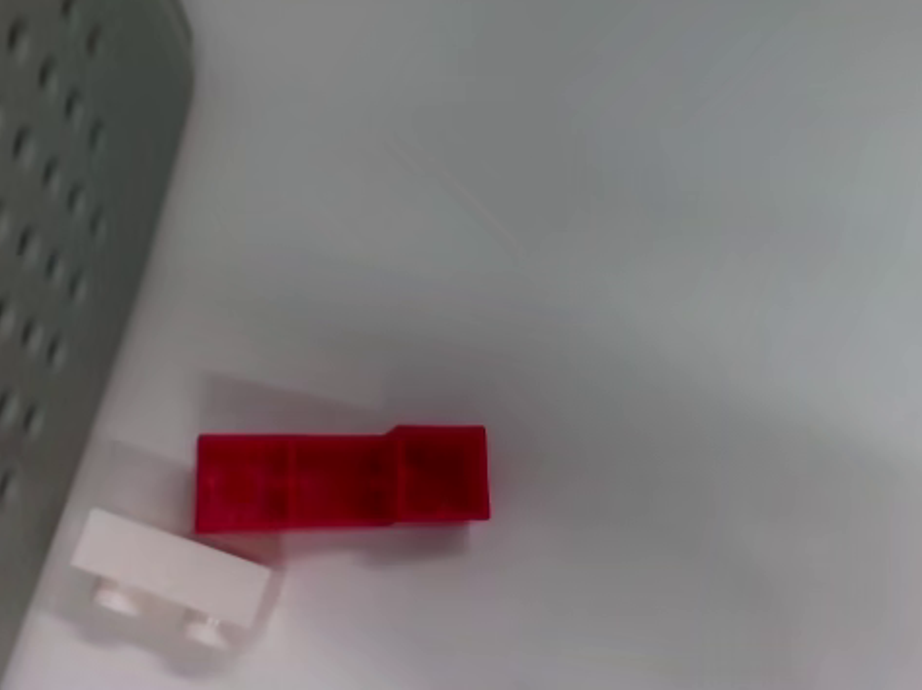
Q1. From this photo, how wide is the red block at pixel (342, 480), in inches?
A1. Probably around 0.6 inches.

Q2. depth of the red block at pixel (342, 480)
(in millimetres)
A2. 195 millimetres.

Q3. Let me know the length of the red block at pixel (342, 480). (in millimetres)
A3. Looks like 47 millimetres.

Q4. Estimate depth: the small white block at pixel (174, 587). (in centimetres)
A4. About 18.5 centimetres.

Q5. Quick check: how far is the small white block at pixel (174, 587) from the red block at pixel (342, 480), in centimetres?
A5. Roughly 3.1 centimetres.

